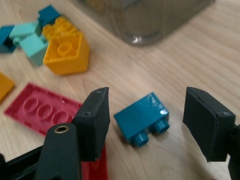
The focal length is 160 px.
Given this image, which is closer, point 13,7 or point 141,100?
point 141,100

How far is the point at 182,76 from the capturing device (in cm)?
12.8

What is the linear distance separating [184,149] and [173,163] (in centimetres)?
1.1

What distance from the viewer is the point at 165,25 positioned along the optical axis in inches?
5.52

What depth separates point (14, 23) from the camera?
23.6 cm

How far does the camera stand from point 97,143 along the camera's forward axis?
0.237 ft

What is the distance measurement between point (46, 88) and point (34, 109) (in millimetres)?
30

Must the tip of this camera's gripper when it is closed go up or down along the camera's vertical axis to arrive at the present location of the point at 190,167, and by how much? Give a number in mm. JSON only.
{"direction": "down", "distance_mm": 40}

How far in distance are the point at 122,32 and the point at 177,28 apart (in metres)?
0.056

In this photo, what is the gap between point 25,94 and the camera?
0.144 meters

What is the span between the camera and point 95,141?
0.071 m

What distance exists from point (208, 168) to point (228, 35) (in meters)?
0.115

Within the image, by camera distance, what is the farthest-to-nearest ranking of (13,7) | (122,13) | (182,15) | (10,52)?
(13,7)
(10,52)
(182,15)
(122,13)

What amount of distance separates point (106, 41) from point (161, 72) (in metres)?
0.070

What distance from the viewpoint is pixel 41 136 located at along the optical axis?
0.132 metres

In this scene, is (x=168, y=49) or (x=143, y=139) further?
(x=168, y=49)

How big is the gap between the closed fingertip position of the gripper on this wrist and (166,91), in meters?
0.024

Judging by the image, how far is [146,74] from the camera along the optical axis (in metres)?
0.138

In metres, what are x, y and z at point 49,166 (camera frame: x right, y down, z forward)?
(-0.021, 0.022, 0.050)

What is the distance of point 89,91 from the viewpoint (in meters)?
0.143

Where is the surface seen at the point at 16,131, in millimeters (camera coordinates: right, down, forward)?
(-84, 34, 140)

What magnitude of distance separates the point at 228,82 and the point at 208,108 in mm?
66

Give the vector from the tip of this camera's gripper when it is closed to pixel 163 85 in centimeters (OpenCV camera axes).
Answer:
(1.7, -1.0, 1.7)

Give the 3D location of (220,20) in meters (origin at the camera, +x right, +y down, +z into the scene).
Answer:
(0.098, -0.068, 0.150)

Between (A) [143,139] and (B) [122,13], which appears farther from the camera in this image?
(B) [122,13]

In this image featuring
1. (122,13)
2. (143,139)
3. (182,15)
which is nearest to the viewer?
(143,139)

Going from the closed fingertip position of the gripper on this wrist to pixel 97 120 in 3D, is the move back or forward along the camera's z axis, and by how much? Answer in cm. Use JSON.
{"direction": "back", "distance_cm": 3.8}
